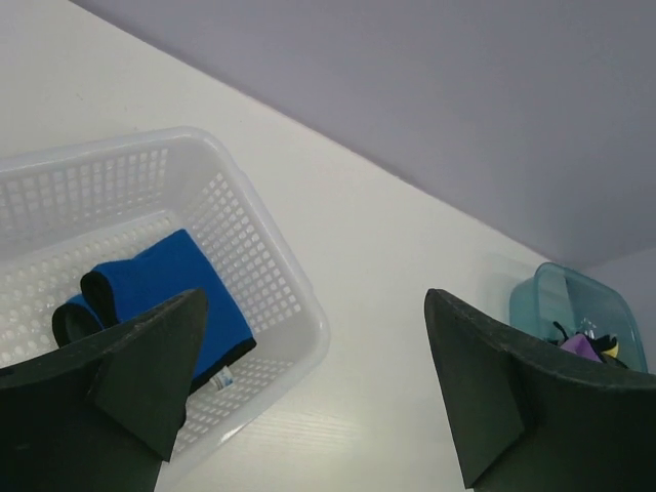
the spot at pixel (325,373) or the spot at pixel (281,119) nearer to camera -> Going with the spot at pixel (325,373).
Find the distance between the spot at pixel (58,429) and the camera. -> It's roughly 69 mm from the lens.
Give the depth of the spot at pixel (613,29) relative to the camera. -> 446 mm.
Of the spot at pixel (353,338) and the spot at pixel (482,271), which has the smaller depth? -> Going with the spot at pixel (353,338).
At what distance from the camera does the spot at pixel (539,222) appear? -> I'd estimate 806 mm.
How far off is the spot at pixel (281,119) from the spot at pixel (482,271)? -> My estimate is 456 mm.
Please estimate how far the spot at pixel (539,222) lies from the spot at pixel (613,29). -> 421 mm
